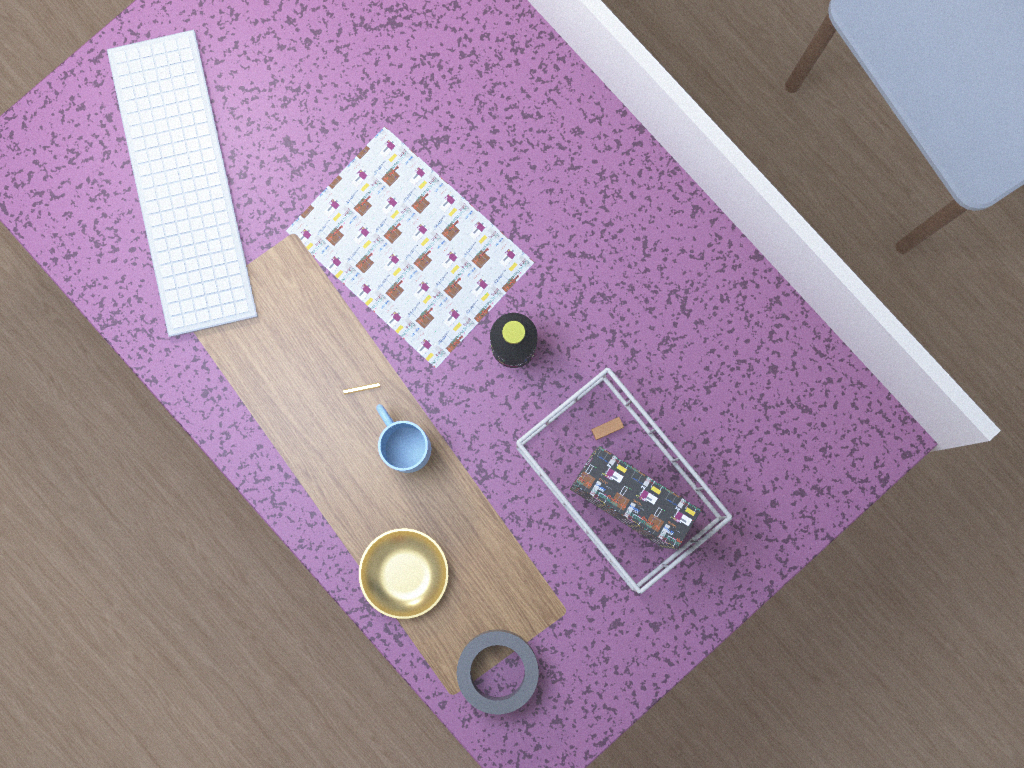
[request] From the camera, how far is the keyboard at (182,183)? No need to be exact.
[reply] 7 feet from the camera.
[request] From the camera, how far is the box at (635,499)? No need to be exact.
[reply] 7 feet from the camera.
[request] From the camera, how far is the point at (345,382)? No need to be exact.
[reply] 7 feet from the camera.
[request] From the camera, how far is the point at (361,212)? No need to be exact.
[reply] 7 feet from the camera.
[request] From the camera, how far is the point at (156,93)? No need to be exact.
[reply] 7 feet from the camera.
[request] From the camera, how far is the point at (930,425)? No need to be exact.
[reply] 7 feet from the camera.
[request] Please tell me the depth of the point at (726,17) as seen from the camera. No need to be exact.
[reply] Roughly 10 feet from the viewpoint.
